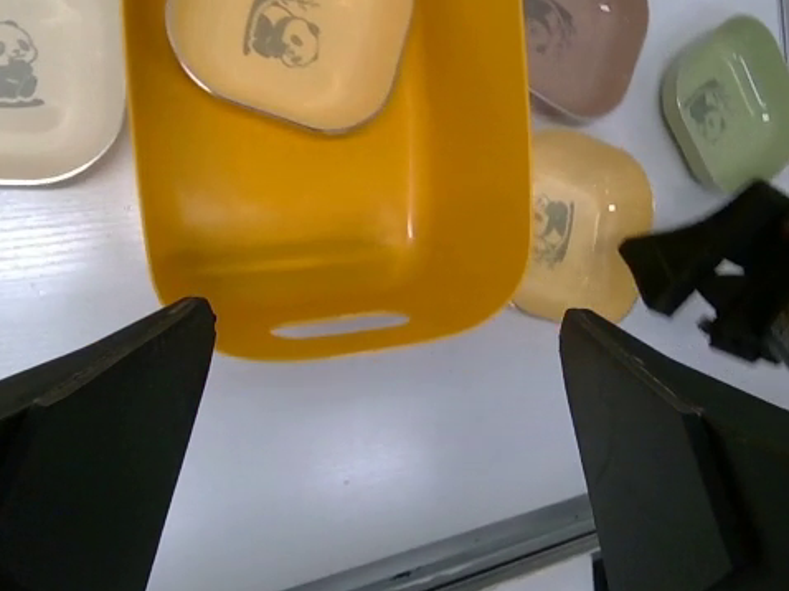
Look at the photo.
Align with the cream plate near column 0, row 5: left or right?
left
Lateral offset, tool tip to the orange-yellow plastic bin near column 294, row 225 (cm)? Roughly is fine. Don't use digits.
left by seven centimetres
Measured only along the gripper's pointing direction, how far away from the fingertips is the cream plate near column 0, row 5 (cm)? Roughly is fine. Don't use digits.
twenty-five centimetres
